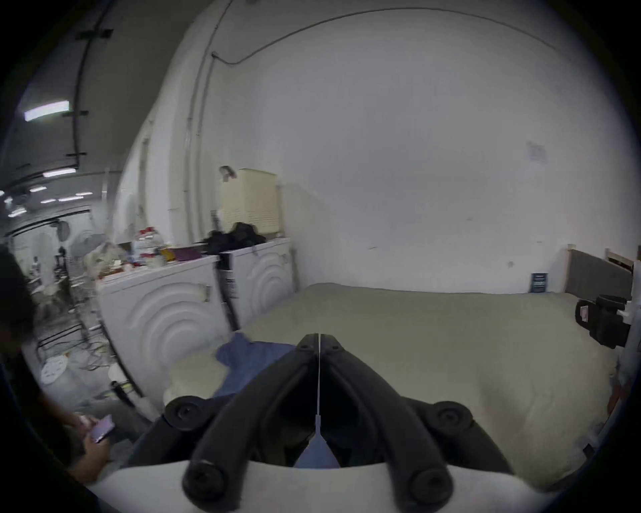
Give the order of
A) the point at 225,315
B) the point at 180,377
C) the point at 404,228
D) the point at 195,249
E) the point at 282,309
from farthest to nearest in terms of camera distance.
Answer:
1. the point at 404,228
2. the point at 282,309
3. the point at 225,315
4. the point at 195,249
5. the point at 180,377

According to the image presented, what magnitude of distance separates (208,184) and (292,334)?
64.59 inches

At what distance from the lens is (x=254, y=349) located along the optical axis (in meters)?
0.626

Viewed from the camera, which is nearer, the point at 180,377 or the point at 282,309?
the point at 180,377

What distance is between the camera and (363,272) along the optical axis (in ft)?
4.277

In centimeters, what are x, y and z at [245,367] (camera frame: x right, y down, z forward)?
(-24.5, 35.9, 52.2)

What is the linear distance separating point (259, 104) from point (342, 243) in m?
1.558

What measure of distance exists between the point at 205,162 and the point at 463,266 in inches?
91.80

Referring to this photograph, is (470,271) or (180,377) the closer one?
(180,377)

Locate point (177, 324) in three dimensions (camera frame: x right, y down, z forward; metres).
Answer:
(-0.584, 0.274, 0.593)

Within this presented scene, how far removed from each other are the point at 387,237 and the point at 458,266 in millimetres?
515

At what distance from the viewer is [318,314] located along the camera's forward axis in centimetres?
90.3

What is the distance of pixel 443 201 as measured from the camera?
38.73 inches

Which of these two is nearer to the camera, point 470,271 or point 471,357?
point 471,357

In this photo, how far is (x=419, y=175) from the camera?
1.013 m

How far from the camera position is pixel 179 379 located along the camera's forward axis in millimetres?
423

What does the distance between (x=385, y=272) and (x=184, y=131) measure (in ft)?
7.061

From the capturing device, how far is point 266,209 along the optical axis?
1.271 meters

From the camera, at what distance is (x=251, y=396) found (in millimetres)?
53

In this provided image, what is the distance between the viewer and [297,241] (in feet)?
4.893

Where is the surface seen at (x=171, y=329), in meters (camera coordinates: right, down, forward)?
(-0.597, 0.286, 0.565)

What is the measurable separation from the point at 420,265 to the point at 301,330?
0.851m

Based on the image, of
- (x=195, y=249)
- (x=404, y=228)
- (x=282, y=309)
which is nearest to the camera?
(x=195, y=249)
